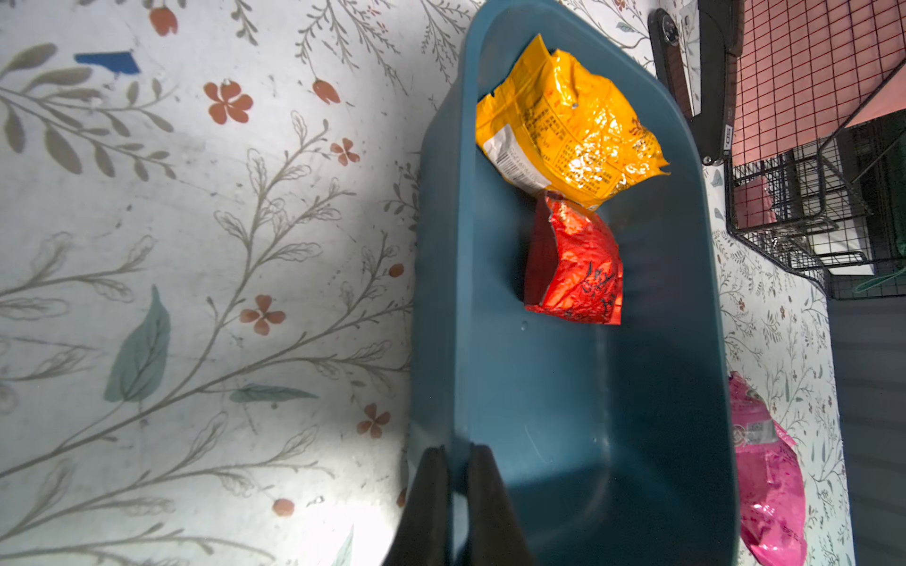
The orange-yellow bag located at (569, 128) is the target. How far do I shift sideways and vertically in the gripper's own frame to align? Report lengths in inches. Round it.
right: 2 inches, up: 3 inches
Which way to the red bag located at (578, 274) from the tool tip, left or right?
right
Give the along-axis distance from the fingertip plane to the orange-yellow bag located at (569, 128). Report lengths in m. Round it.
approximately 0.11 metres
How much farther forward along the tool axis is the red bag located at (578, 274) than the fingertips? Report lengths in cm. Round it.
approximately 8 centimetres
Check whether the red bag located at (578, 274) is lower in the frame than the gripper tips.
no
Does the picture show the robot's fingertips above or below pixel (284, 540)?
above
